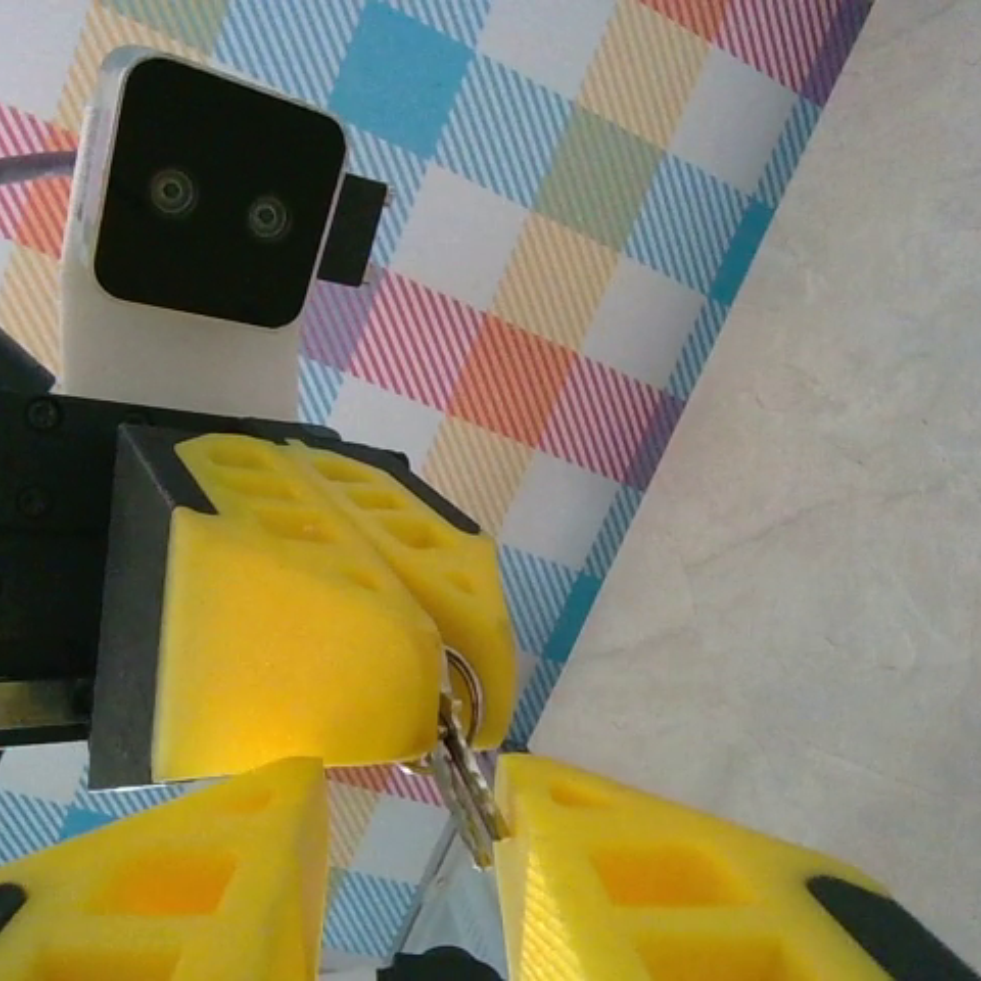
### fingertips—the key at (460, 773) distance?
Approximately 8 mm.

